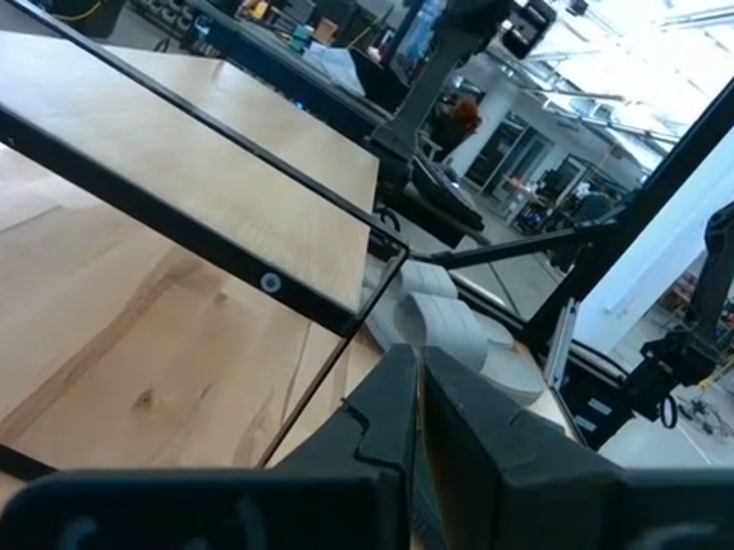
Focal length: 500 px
point (236, 295) or point (26, 248) nearer to camera
Reply in plain English.
Answer: Measured from the camera, the closer of point (236, 295) and point (26, 248) is point (26, 248).
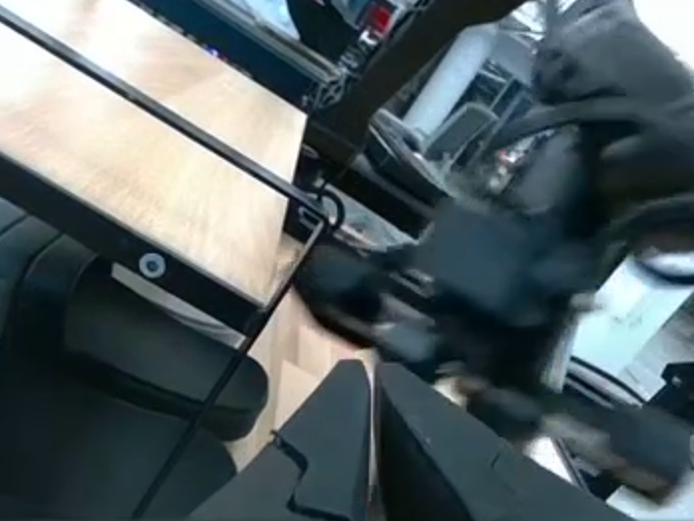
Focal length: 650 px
point (292, 50) or point (294, 400) nearer to camera
Reply in plain English.
Answer: Measured from the camera, the closer of point (292, 50) and point (294, 400) is point (294, 400).
